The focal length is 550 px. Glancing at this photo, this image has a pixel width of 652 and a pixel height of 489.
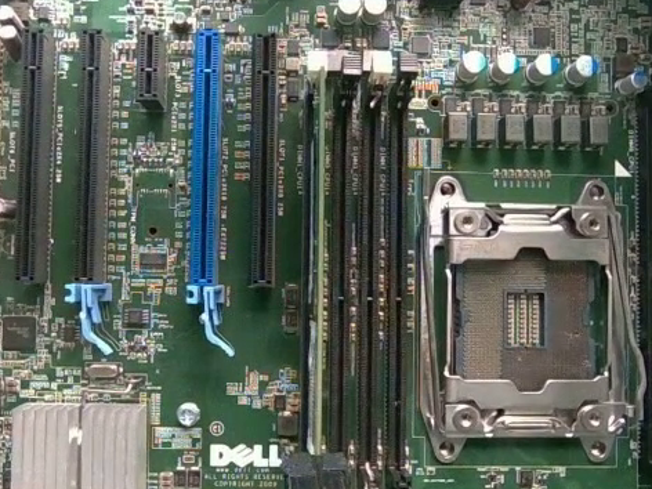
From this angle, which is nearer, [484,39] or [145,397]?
[145,397]

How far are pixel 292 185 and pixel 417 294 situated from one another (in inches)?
2.40

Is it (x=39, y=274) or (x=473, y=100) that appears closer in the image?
(x=39, y=274)

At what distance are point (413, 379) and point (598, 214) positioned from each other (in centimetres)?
9.0

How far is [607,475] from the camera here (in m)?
0.203

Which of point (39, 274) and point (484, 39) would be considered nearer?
point (39, 274)

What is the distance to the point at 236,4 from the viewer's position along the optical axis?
205 mm

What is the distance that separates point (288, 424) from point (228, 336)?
0.126 feet

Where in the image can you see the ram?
(318, 247)

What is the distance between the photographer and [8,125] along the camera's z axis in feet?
0.633

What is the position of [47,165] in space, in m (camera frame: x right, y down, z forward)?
(-0.100, -0.029, 0.189)

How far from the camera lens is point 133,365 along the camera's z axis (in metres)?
0.190

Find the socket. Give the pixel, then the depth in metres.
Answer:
[525,318], 0.202 metres

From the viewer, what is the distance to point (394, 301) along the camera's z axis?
19.8cm

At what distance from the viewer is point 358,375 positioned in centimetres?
19.5

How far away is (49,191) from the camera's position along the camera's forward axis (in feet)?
0.624

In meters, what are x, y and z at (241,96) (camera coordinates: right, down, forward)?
(-0.032, -0.055, 0.202)

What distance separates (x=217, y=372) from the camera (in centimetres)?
19.3

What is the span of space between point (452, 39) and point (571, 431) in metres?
0.150
